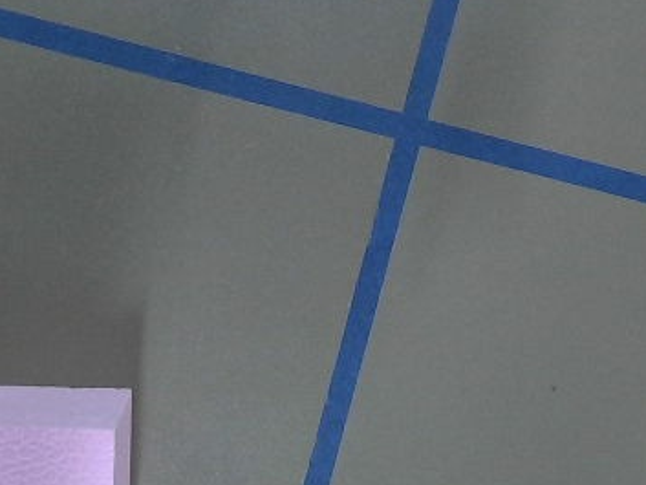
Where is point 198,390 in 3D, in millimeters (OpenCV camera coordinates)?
(-49, 58, 325)

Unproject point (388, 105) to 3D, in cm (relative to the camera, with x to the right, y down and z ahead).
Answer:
(2.5, -5.2, 33.2)

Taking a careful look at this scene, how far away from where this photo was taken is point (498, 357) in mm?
342

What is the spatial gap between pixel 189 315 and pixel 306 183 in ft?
0.223

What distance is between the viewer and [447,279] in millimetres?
338

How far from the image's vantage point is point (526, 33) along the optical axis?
1.112 feet

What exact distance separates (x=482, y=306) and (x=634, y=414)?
7.7cm

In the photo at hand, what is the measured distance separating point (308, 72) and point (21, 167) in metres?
0.115

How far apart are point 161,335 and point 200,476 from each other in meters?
0.058

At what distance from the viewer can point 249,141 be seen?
32.4 centimetres

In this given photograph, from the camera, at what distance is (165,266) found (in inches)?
12.64

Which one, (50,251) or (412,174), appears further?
(412,174)

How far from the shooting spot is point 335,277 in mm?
331

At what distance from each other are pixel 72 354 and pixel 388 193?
13.8cm

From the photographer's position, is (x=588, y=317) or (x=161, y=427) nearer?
(x=161, y=427)

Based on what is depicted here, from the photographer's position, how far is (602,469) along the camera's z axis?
0.351 metres

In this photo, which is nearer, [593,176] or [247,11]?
[247,11]

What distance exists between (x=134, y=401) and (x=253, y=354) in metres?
0.050

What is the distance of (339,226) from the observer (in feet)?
1.085

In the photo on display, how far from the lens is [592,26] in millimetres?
343

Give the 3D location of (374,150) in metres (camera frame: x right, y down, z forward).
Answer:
(0.019, -0.035, 0.332)
